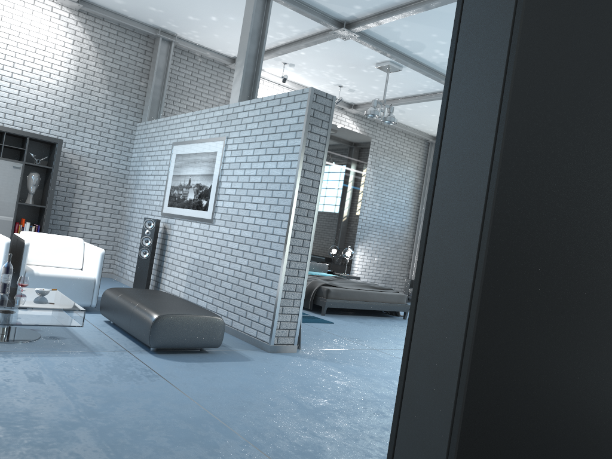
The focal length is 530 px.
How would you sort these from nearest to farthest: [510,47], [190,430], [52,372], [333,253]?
[510,47] → [190,430] → [52,372] → [333,253]

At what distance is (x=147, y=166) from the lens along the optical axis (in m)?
7.88

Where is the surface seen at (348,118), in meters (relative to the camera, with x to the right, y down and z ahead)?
(0.89, -2.36, 11.21)

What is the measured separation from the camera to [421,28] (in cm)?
681

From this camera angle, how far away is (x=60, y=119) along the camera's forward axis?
7.79 meters

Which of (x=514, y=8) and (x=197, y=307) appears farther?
(x=197, y=307)

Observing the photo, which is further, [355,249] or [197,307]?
[355,249]

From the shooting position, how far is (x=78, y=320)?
4.08 meters

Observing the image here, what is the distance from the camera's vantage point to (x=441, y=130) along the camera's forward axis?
0.50 metres

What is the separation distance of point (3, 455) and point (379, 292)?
22.9 feet

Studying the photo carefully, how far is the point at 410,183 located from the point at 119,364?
9809 millimetres

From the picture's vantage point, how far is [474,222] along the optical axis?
1.51 feet

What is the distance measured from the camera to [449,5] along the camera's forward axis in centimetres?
608

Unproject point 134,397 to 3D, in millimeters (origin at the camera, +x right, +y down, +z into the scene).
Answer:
(-1022, 997, 3153)

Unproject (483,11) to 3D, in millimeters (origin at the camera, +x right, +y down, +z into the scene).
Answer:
(162, -200, 484)

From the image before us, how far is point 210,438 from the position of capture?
272 centimetres

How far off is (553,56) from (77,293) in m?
5.52

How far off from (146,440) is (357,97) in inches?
346

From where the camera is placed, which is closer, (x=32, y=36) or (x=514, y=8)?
(x=514, y=8)

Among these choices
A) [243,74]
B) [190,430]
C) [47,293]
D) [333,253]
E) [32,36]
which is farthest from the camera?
[333,253]

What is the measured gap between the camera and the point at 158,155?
25.0ft

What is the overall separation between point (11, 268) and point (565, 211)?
14.5 feet

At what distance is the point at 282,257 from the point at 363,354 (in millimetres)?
1437
